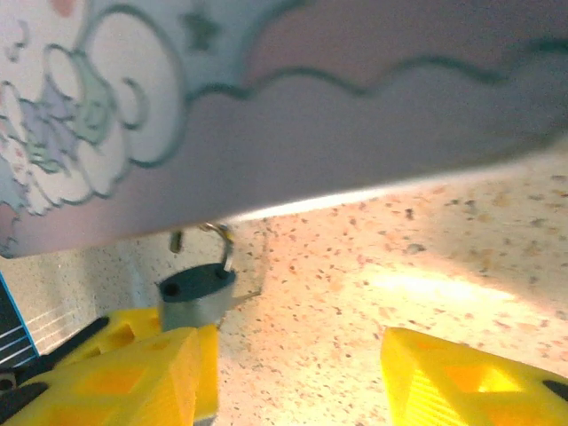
**Question:** Which has the larger depth value, pixel column 497, row 370 or the padlock at column 196, row 294? Tell me briefly.
**Answer:** The padlock at column 196, row 294, by depth.

**Question:** Taking depth into account, what's the distance between the padlock at column 196, row 294 and pixel column 524, row 356? In inches, please. Tell me briefly.
**Answer:** They're about 4.0 inches apart.

**Question:** Pixel column 342, row 287 to pixel column 497, row 370, how far? In inches, please. Tell me briefly.
**Answer:** Estimated: 2.8 inches.

**Question:** Where along the depth axis is pixel column 342, row 287, counting from the camera? In inches, please. Tell me briefly.
**Answer:** I'd estimate 5.3 inches.

**Question:** Next: pixel column 277, row 343 or pixel column 524, row 356, which is closer to the camera? Tell me briefly.
**Answer:** That's pixel column 524, row 356.

**Question:** Let me know the depth of pixel column 513, row 181. In inches, please. Tell me briefly.
**Answer:** The depth is 3.6 inches.

**Question:** Could you work out the distance between pixel column 495, row 357 and pixel column 277, row 343? In inches, please. Tell me briefly.
**Answer:** Close to 4.5 inches.

**Question:** What is the depth value of pixel column 495, row 357? In inches, please. Tell me briefly.
**Answer:** Roughly 2.8 inches from the viewpoint.

